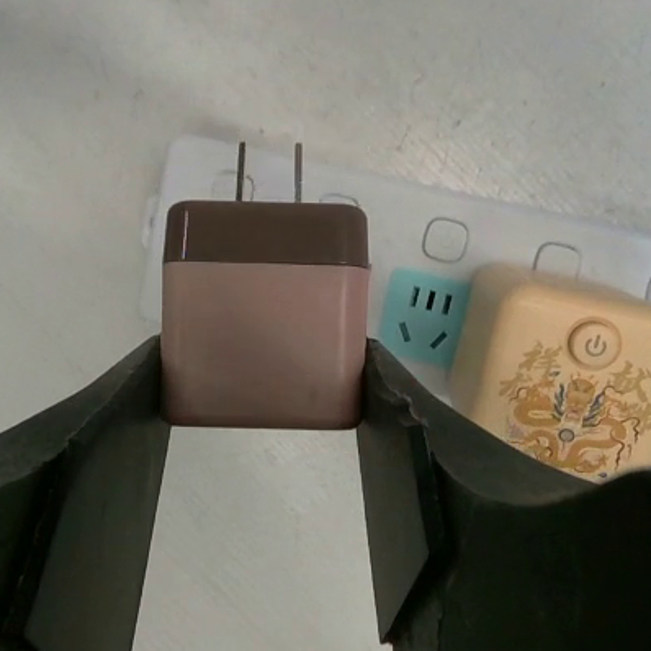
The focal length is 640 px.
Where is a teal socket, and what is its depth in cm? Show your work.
Position in the image: (424, 319)
Edge pixels: (412, 360), (431, 274)
Apparent size = √((431 - 412)² + (360 - 274)²) = 88 px
Actual size ≈ 3.4 cm
Depth = focal length × actual size / apparent size = 640 × 3.4 / 88 = 24.7 cm
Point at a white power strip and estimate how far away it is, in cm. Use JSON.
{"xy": [506, 229], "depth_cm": 24.0}
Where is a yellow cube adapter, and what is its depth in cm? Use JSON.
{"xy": [571, 370], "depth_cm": 18.4}
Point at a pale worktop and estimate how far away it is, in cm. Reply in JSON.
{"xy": [620, 23], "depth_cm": 25.4}
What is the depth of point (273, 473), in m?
0.293
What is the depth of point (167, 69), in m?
0.281
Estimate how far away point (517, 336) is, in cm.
18.5
